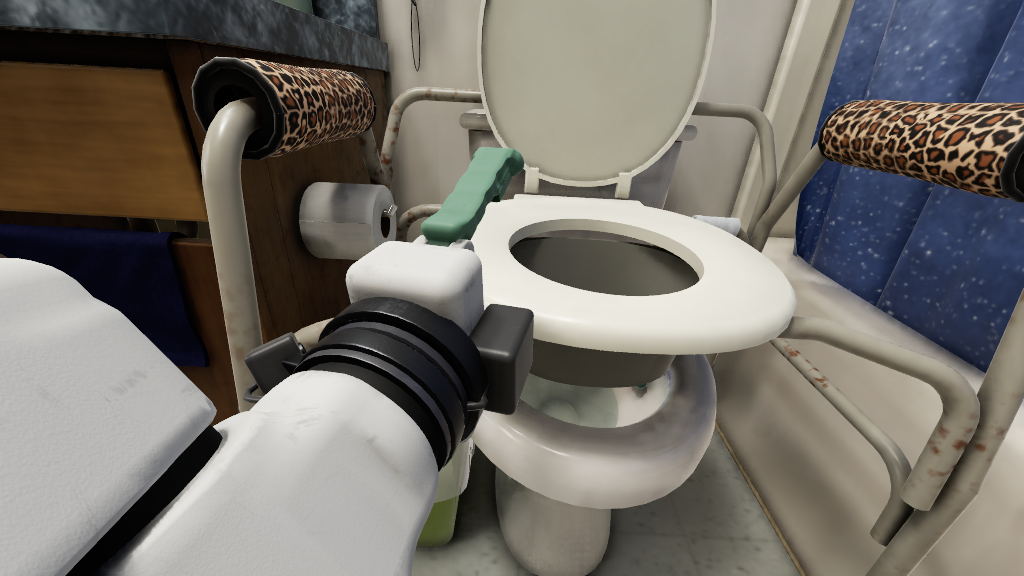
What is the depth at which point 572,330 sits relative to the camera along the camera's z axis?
30.5 cm

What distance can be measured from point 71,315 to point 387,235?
0.548 meters

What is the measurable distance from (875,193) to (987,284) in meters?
0.232

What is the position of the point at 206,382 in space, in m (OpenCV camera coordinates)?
(-0.407, 0.126, 0.520)

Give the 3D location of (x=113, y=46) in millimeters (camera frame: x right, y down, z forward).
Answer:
(-363, -220, 355)

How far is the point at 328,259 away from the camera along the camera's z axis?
2.101 feet

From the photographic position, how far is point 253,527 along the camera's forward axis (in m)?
0.072

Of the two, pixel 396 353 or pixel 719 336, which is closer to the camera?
pixel 396 353

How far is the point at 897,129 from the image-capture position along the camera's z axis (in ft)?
1.390

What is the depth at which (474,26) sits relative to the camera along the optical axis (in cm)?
80.6

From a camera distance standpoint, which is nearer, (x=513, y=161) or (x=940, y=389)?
(x=513, y=161)

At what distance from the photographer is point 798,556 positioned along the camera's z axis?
2.269 ft

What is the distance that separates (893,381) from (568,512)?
499 millimetres

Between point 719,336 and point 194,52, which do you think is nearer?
point 719,336

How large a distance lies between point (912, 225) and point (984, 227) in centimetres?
13.8

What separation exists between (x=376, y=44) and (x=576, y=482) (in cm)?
83.4

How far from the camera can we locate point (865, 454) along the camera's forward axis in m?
0.578

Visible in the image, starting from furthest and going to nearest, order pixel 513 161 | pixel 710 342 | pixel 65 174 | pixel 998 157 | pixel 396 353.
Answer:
pixel 65 174
pixel 998 157
pixel 710 342
pixel 513 161
pixel 396 353

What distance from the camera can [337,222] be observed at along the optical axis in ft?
1.727

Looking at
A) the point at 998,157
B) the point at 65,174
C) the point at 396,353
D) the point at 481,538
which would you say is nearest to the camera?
the point at 396,353

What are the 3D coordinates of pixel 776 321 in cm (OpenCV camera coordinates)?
(22.4, 2.8, 33.0)

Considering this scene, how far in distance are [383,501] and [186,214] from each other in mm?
462

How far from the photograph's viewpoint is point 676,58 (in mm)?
602
